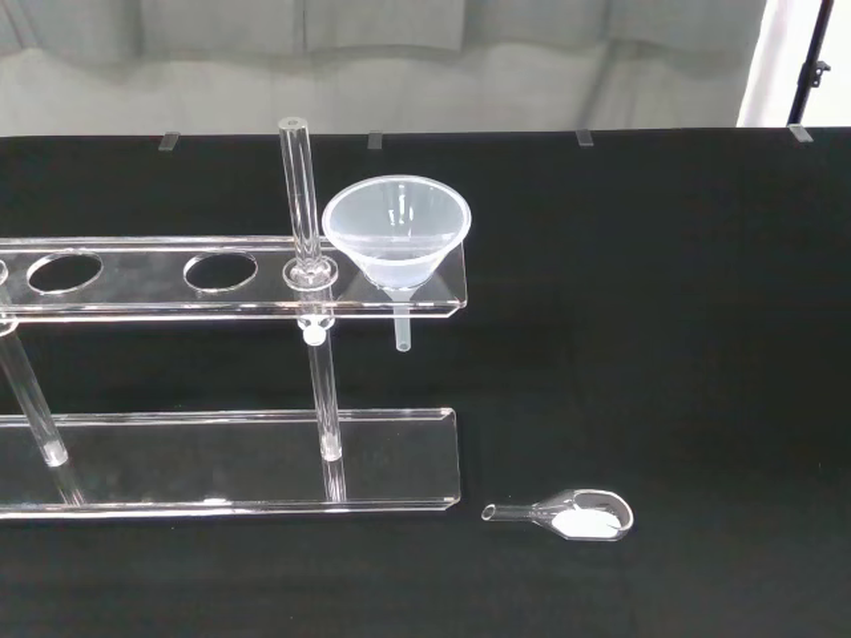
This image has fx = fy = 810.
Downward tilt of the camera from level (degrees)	40 degrees
